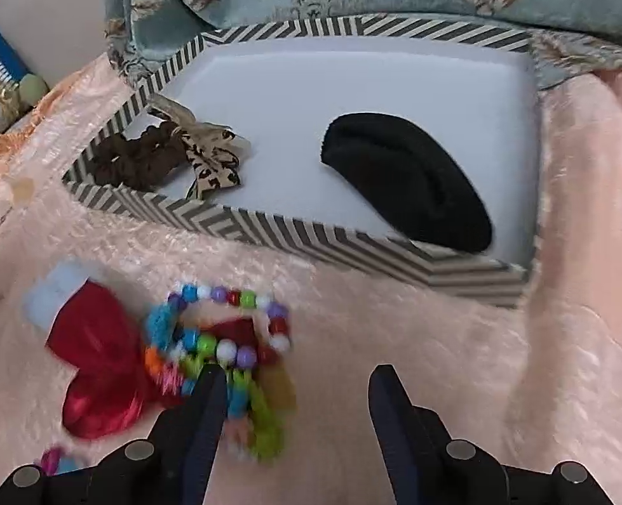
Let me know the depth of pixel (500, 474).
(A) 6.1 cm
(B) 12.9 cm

(A) 6.1 cm

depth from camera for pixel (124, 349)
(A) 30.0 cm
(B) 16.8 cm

(B) 16.8 cm

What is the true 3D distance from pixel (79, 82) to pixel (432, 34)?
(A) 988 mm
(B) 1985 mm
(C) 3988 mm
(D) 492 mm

(D) 492 mm

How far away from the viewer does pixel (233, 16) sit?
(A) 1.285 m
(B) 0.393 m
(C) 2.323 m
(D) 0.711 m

(B) 0.393 m

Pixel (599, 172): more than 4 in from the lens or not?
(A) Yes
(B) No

(A) Yes

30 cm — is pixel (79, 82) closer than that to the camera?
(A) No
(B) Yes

(A) No

